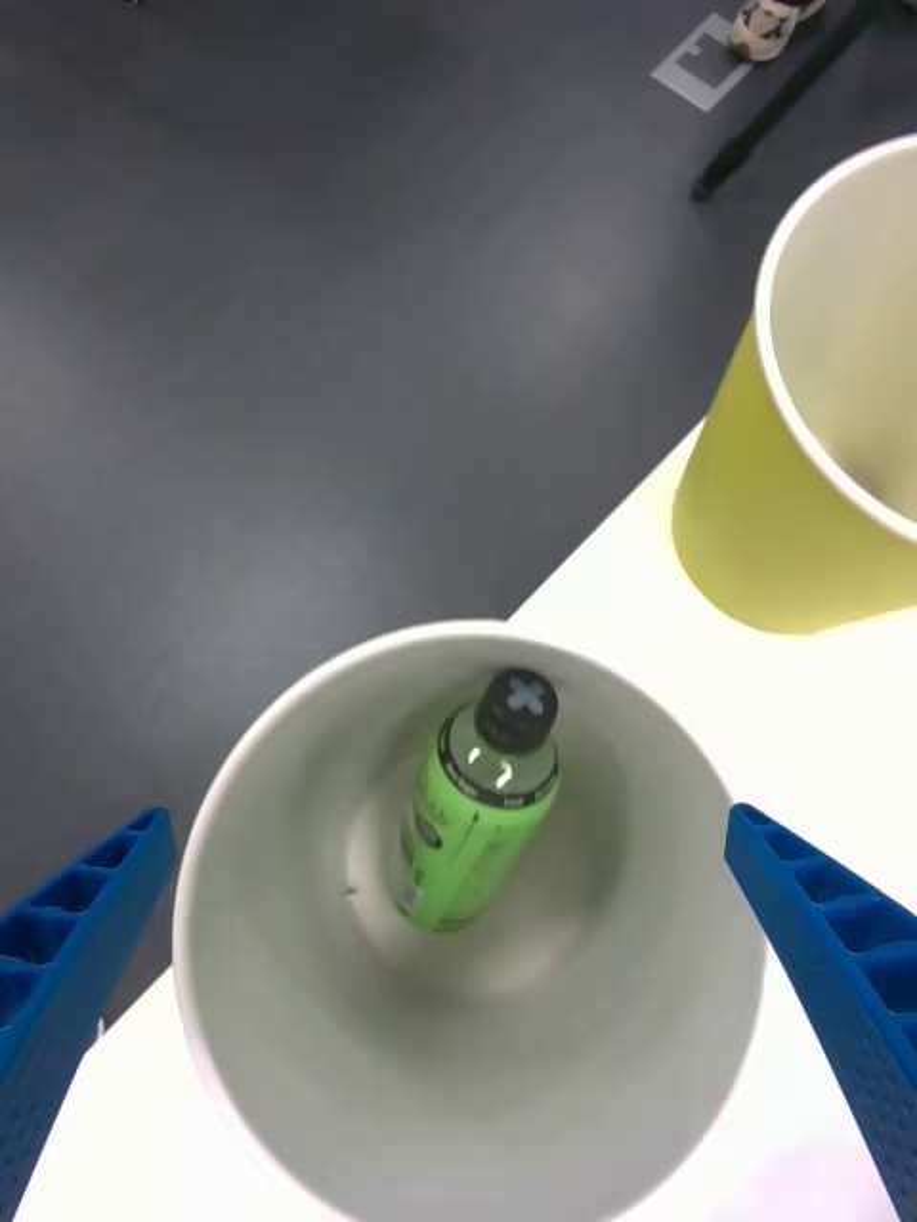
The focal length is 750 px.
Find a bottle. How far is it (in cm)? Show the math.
Pixel: (486, 783)
Edges: (418, 778), (540, 824)
Size in pixels = sqrt((540 - 418)^2 + (824 - 778)^2) = 130 px
Actual size ≈ 5.8 cm
Depth = focal length * actual size / size in pixels = 750 * 5.8 / 130 = 33.5 cm
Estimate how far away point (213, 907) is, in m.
0.270
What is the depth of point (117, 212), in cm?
149.1
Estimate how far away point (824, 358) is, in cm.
44.6
